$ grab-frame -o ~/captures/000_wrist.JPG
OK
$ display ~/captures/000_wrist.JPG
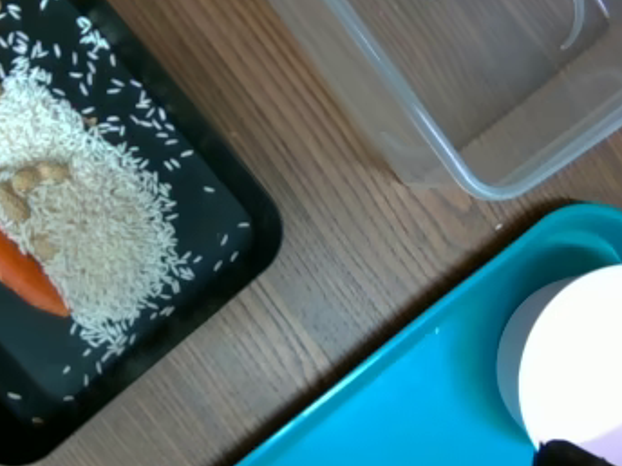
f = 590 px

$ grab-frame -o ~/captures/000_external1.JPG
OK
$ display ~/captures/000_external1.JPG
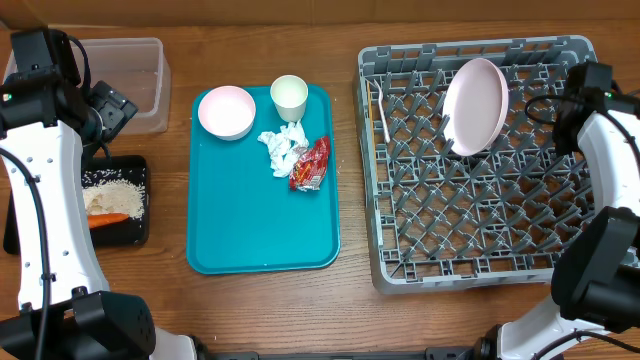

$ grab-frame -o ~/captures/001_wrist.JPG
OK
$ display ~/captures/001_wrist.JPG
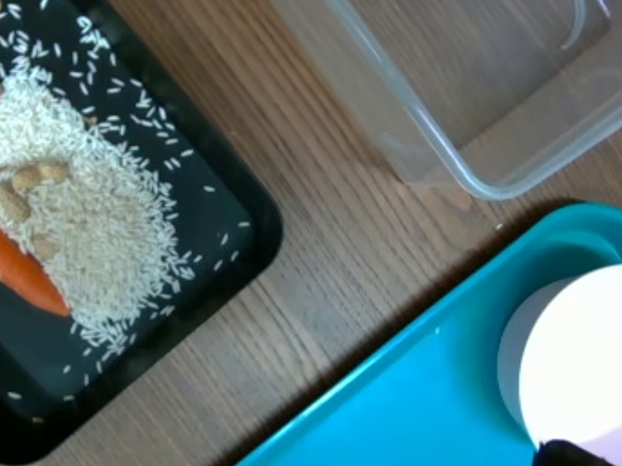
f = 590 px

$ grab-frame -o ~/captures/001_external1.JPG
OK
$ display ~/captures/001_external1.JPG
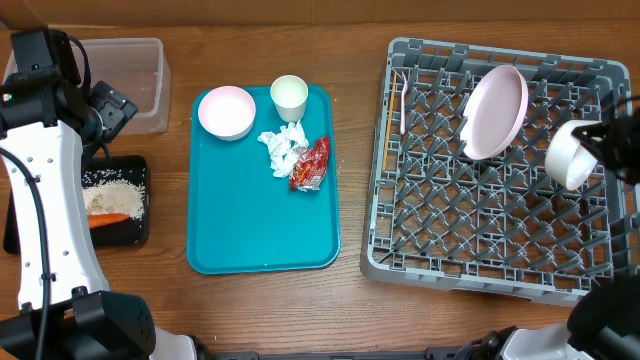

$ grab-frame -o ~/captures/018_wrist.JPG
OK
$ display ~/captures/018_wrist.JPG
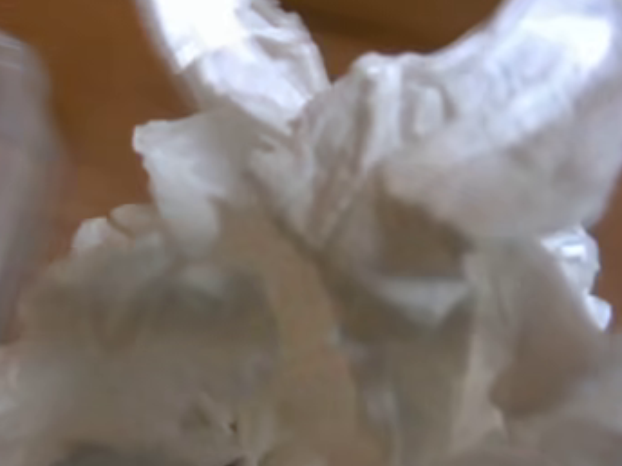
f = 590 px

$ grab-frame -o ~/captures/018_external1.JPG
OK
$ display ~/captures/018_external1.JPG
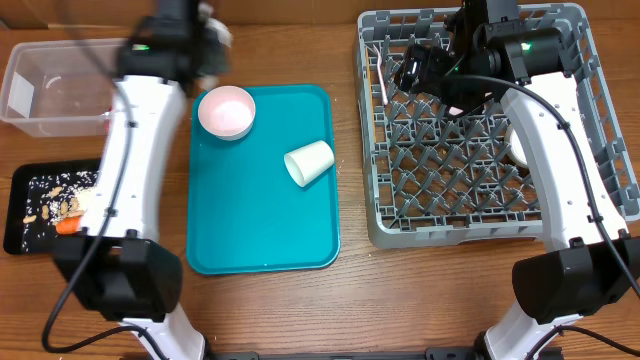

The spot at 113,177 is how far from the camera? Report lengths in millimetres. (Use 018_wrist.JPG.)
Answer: 355
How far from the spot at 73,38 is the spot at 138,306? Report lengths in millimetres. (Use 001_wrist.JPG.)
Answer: 145
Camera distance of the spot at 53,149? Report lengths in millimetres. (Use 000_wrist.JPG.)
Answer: 294
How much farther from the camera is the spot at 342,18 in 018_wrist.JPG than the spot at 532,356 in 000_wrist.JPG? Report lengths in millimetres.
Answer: 79
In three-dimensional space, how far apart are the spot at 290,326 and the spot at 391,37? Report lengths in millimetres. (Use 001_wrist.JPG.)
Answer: 171
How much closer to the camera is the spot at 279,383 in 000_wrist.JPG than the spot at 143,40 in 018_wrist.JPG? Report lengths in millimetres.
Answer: 56
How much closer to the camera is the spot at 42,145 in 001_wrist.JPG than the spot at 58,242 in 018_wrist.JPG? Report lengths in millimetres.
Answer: 45
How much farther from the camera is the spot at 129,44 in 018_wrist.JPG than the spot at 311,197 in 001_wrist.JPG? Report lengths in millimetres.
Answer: 52
